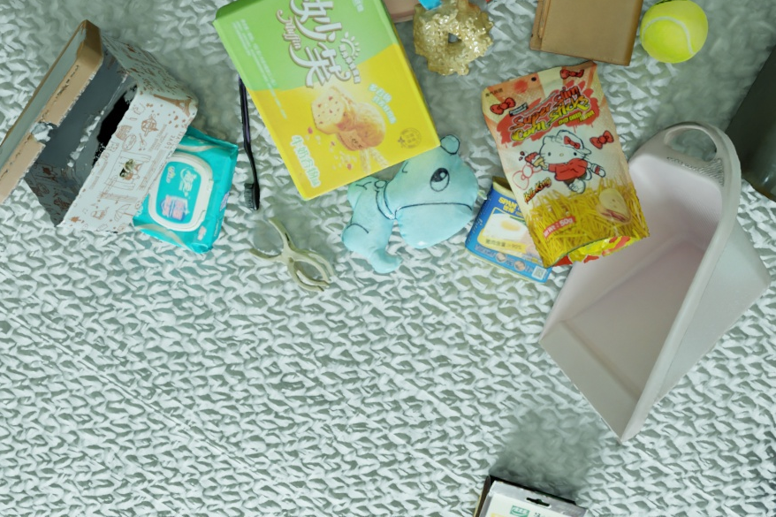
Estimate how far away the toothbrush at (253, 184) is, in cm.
89.1
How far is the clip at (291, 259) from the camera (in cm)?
91.0
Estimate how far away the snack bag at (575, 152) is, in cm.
82.1
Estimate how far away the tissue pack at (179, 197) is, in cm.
88.9
